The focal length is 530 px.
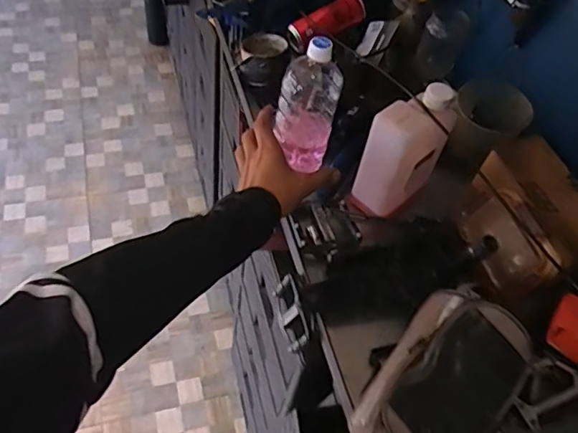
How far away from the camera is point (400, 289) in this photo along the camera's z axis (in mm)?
679

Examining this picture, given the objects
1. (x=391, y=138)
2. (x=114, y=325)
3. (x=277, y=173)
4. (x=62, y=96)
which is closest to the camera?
(x=114, y=325)

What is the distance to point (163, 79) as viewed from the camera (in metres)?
2.102

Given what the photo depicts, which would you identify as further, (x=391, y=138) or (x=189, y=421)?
(x=189, y=421)

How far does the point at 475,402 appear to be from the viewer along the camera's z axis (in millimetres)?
529

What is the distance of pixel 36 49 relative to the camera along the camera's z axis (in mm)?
2100

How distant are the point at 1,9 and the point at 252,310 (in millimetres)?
1964

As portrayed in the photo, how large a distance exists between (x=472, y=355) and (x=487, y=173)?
35.1cm

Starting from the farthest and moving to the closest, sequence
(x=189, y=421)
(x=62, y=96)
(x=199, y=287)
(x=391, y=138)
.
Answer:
(x=62, y=96)
(x=189, y=421)
(x=391, y=138)
(x=199, y=287)

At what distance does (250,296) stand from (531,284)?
1.906ft

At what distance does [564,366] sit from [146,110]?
1.760m

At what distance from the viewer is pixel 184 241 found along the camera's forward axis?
498 mm

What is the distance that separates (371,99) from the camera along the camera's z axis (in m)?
0.855

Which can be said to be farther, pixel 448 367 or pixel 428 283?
pixel 428 283

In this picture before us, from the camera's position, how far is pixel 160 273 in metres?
0.470

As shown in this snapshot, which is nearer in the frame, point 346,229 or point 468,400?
point 468,400

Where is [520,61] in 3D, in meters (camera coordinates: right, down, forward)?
(0.358, -0.240, 0.818)

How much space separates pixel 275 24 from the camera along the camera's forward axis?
1.025 meters

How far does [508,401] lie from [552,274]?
18.7cm

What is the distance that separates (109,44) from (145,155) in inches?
21.34

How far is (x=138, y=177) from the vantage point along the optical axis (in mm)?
1832

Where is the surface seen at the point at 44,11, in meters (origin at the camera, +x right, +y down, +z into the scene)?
(-1.047, -0.875, 2.260)

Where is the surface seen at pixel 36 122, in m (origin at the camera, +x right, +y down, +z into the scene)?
(-0.907, -0.338, 1.896)
